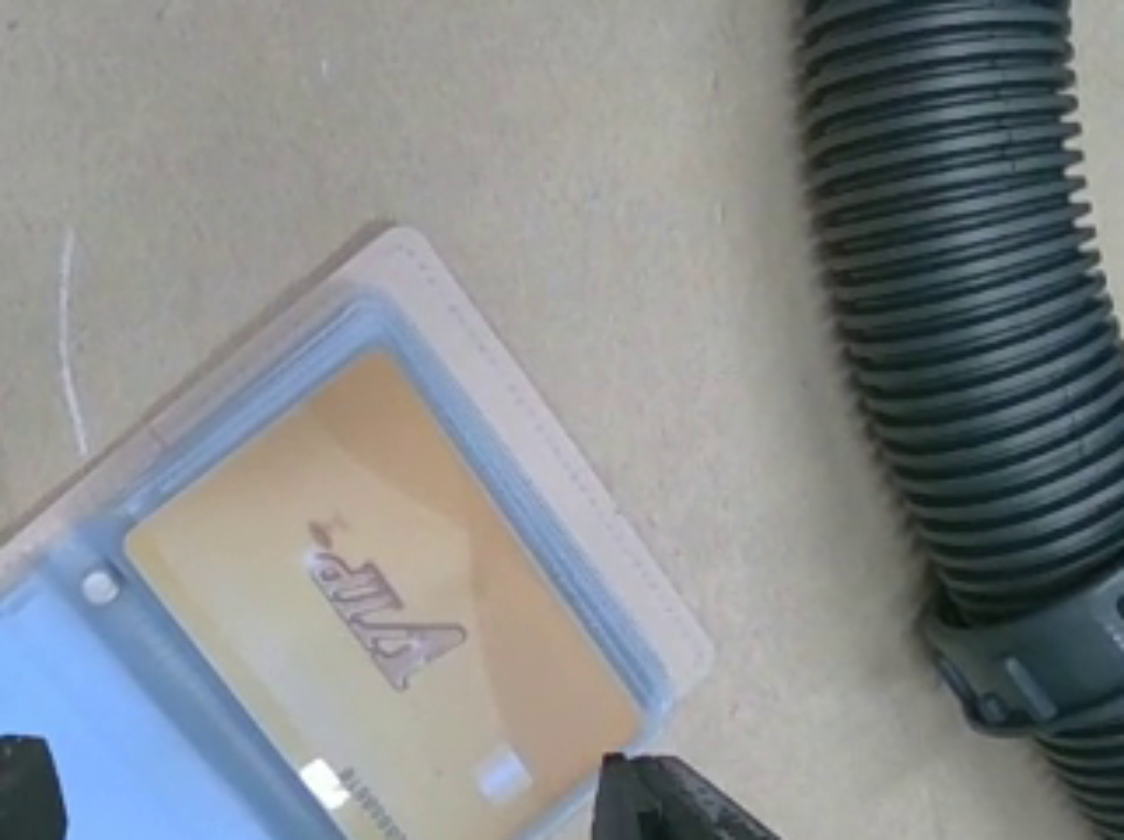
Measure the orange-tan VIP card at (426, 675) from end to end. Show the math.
Actual size ≈ 8.5 cm
Endpoints: (250, 442), (533, 816)
Size in the image = √((533 − 250)² + (816 − 442)²) = 469 px
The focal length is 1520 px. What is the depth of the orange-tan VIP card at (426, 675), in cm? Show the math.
Distance from the camera = focal length × actual size / size in the image = 1520 × 8.5 / 469 = 27.5 cm
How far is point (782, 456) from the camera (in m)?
0.30
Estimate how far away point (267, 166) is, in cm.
26.1
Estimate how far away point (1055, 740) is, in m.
0.29
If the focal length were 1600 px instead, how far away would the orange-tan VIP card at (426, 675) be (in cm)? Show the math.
Distance from the camera = focal length × actual size / size in the image = 1600 × 8.5 / 469 = 29.0 cm
